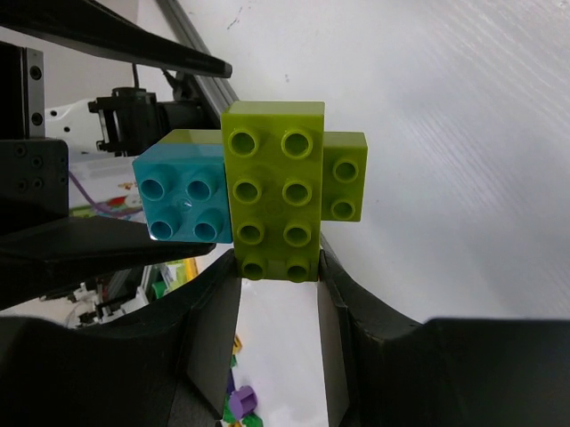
- smaller lime brick position in the image: [343, 187]
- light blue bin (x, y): Not in this picture
- estimated depth of the point at [4, 167]: 14 cm
- pixel of the teal brick: [183, 200]
